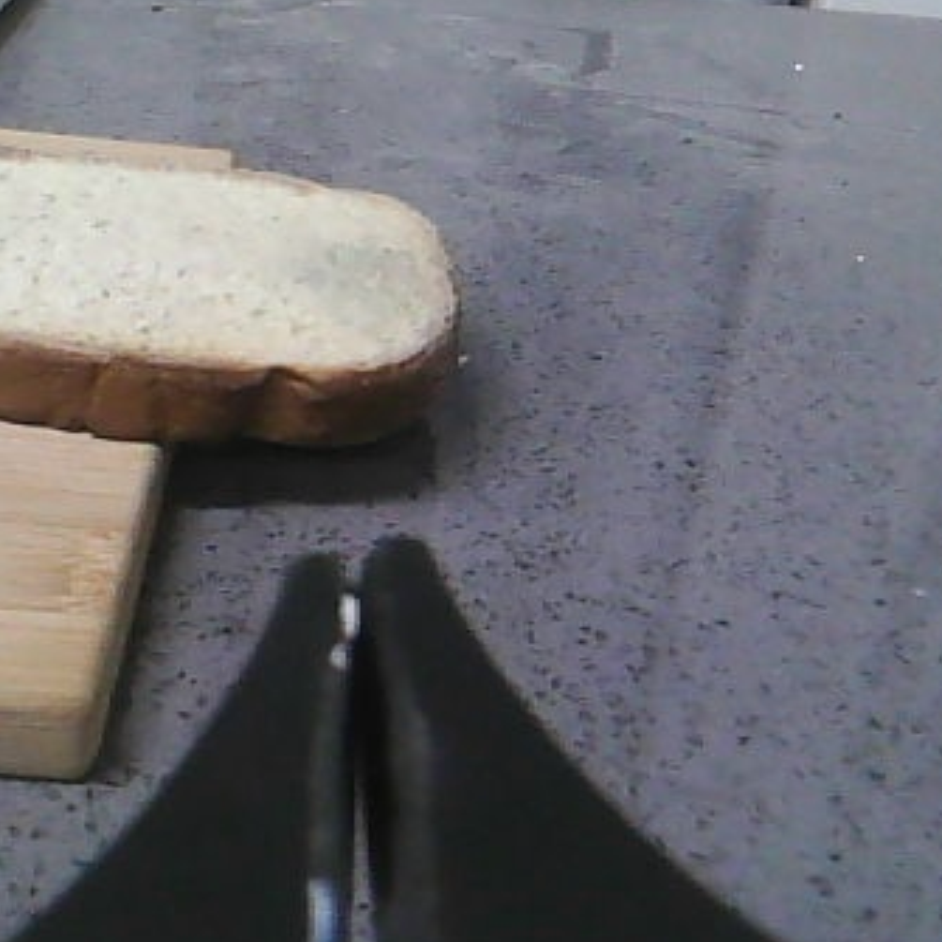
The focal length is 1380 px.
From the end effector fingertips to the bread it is 17.9 cm.
